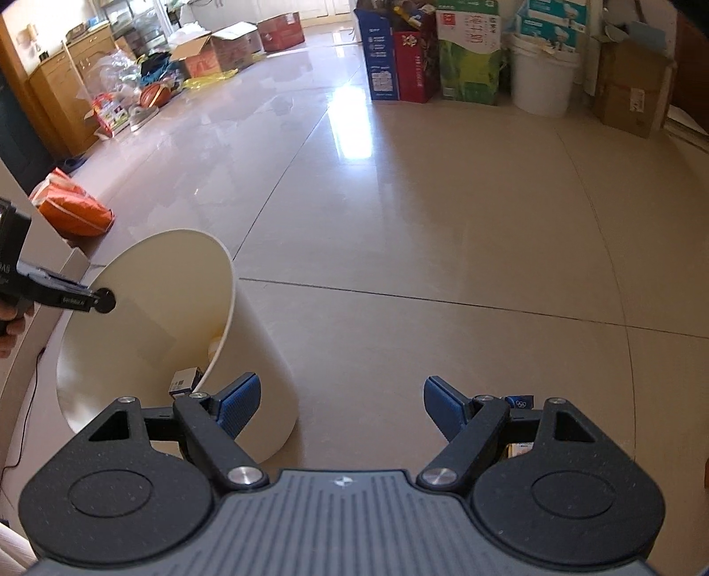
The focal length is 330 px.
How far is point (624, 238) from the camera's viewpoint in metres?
0.560

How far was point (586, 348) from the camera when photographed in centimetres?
46.2

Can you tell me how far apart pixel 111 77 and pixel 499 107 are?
8.678 feet

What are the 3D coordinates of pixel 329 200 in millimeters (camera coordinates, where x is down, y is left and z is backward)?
(-250, 39, -762)

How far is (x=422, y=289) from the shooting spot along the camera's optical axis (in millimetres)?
584

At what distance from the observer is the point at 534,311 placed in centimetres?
51.8

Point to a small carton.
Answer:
[186,381]

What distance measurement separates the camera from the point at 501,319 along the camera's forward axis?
20.63 inches

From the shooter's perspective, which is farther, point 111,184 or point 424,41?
point 111,184

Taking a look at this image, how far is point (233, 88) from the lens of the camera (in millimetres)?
1537

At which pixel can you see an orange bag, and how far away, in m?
[75,212], 0.783 m

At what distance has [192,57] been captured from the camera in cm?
161.1

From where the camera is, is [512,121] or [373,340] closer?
[373,340]

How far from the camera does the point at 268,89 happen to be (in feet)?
4.484

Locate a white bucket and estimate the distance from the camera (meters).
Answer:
(543, 83), 0.775 meters

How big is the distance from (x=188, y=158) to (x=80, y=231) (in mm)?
493

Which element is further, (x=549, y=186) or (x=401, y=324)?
(x=549, y=186)

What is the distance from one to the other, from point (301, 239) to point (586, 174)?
31.33 inches

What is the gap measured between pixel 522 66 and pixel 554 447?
1226 mm

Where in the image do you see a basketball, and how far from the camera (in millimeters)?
[155,93], 1706 millimeters

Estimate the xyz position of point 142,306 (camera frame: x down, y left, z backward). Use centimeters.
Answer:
(0.0, 28.1, -39.7)

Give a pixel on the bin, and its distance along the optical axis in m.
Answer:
(177,310), 0.440 m

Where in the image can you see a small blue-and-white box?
(521,400)
